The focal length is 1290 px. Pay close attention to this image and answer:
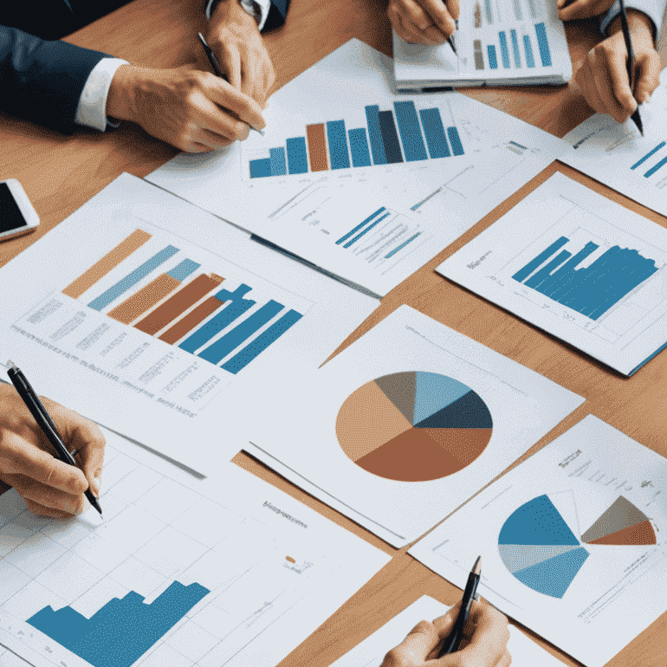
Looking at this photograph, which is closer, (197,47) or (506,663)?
(506,663)

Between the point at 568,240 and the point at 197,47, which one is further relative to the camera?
the point at 197,47

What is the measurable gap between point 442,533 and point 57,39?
4.31ft

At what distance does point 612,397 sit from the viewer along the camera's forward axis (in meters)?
1.62

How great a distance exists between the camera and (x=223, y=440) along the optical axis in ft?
5.34

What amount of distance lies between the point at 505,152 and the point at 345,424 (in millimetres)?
564

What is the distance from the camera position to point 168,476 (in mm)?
1606

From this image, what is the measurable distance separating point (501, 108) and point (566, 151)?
0.14 metres

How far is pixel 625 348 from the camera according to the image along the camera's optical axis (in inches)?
65.6

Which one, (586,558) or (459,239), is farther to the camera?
(459,239)

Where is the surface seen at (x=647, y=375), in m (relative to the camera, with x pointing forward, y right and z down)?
(1.64, 0.41, 0.05)

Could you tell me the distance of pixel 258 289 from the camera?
1.81 meters

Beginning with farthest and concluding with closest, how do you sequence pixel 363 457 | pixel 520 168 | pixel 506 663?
pixel 520 168 → pixel 363 457 → pixel 506 663

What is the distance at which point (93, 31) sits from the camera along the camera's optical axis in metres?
2.25

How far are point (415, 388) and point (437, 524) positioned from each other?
209 millimetres

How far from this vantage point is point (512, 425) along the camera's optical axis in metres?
1.60

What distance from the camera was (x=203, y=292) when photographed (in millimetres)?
1818

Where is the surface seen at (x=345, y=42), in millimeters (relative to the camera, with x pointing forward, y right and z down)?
(2192, 22, -484)

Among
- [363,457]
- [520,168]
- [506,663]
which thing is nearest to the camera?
[506,663]

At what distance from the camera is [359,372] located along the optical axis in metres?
1.68

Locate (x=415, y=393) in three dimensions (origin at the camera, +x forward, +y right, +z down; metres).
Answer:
(1.64, 0.10, 0.08)

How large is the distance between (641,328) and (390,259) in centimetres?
37

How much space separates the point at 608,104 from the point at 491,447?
661 millimetres
